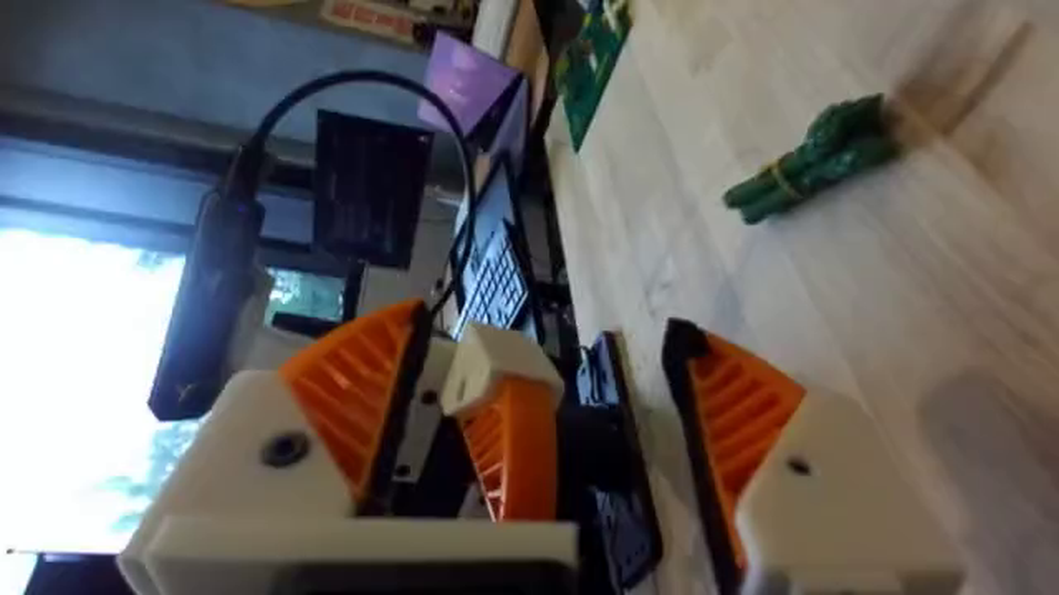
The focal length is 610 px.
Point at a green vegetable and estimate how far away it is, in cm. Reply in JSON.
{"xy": [819, 152], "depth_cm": 28.4}
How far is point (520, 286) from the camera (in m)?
0.722
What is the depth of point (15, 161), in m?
2.843
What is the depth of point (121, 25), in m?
2.667
